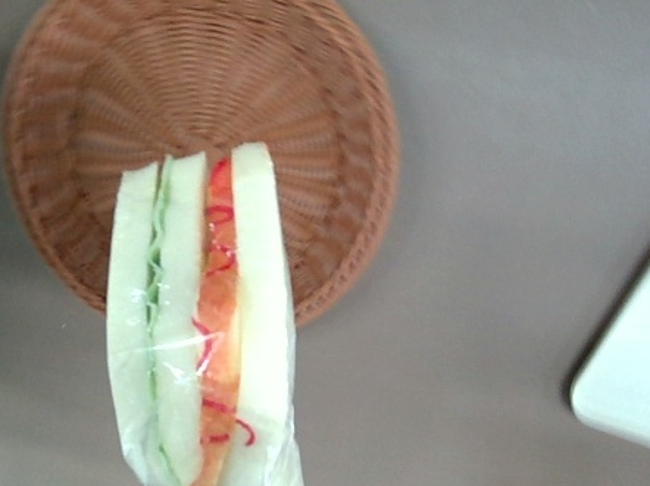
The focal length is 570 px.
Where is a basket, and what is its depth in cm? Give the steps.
Location: (180, 47)
Edges: (1, 115), (397, 143)
Size in the image = sqrt((397 - 1)^2 + (143 - 115)^2) = 397 px
Actual size: about 28.5 cm
Depth = focal length * actual size / size in the image = 570 * 28.5 / 397 = 40.9 cm
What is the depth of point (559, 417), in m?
0.546
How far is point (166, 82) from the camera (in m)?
0.433
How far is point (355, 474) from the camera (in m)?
0.586
